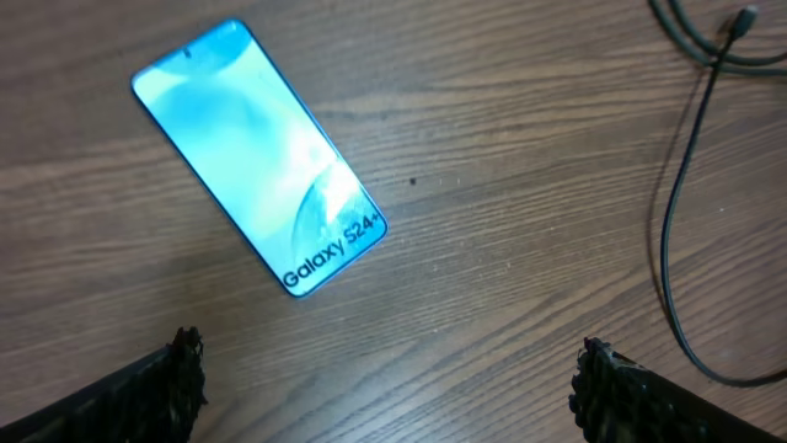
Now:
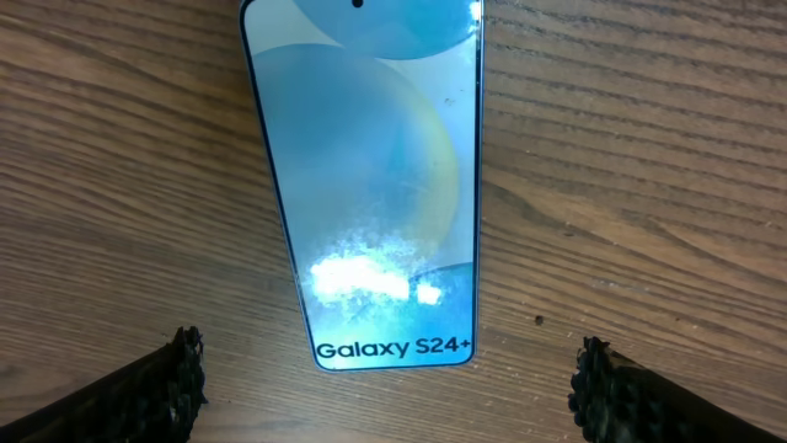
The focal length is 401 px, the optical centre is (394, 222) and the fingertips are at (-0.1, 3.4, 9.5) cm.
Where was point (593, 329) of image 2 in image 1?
[450, 169]
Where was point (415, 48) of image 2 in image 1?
[226, 61]
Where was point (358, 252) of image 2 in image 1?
[271, 190]
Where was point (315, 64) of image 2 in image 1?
[183, 93]
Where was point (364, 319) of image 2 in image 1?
[299, 238]
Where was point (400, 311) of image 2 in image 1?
[317, 218]
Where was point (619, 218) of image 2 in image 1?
[402, 93]
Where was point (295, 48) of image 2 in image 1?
[169, 90]
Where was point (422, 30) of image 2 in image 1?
[225, 50]
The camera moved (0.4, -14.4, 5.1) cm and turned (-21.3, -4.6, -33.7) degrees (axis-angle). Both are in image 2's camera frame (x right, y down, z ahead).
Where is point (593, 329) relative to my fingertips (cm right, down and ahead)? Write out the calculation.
Same point in image 1: (450, 169)
Lens distortion: small
Corrected for the turn = (450, 169) rotated by (21.3, 4.6, 33.7) degrees = (559, 67)
Parallax in y = 67 − 329 = -262 px
Pixels from centre = 67 − 222 = -155 px
Depth = (focal length × move down − pixels from centre × move ahead) / parallax = (401 × (-14.4) − (-155) × 5.1) / (-262) = (-5774.4 − (-790.5)) / (-262) = -4983.9 / (-262) = 19.0 cm
Right of the camera = (x − centre x) × depth / focal length = (593 − 394) × 19.0 / 401 = 9.4 cm
Down from the camera = (y − centre y) × depth / focal length = (329 − 222) × 19.0 / 401 = 5.1 cm
From the fingertips = (right, down, depth) − fingertips = (9.4, 5.1, 19.0) − (-0.1, 3.4, 9.5) = (9.5, 1.7, 9.5) cm
Between the fingers? no
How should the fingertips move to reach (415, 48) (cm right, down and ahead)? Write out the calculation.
Same point in image 1: (226, 61)
Lens distortion: small
Corrected for the turn = (226, 61) rotated by (21.3, 4.6, 33.7) degrees = (416, -225)
Parallax in y = -225 − 48 = -273 px
Pixels from centre = -225 − 222 = -447 px
Depth = (focal length × move down − pixels from centre × move ahead) / parallax = (401 × (-14.4) − (-447) × 5.1) / (-273) = (-5774.4 − (-2279.7)) / (-273) = -3494.7 / (-273) = 12.8 cm
Right of the camera = (x − centre x) × depth / focal length = (415 − 394) × 12.8 / 401 = 0.7 cm
Down from the camera = (y − centre y) × depth / focal length = (48 − 222) × 12.8 / 401 = -5.6 cm
From the fingertips = (right, down, depth) − fingertips = (0.7, -5.6, 12.8) − (-0.1, 3.4, 9.5) = (0.8, -9.0, 3.3) cm
Between the fingers? no
